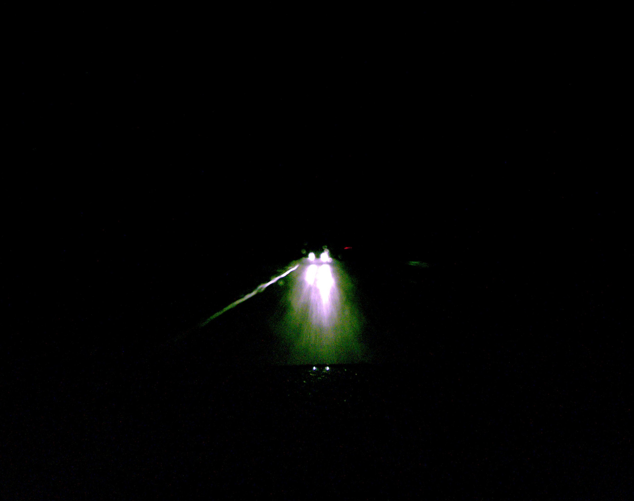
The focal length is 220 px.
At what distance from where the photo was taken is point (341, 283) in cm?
1097

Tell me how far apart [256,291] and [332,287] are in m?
3.35

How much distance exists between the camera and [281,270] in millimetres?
17216

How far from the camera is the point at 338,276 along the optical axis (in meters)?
14.2

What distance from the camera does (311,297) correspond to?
801 centimetres

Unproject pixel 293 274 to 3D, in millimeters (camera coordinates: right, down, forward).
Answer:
(-1758, 1532, 16009)

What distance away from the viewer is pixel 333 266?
873 inches

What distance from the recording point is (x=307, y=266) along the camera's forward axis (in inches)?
901

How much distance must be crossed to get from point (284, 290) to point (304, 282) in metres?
2.16

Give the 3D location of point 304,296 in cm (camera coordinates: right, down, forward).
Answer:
(-52, 162, 837)

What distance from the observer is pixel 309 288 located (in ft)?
32.8

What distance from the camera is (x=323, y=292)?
8867 millimetres

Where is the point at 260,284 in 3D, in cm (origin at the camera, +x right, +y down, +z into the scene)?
(-273, 150, 1048)

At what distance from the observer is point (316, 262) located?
3048 centimetres
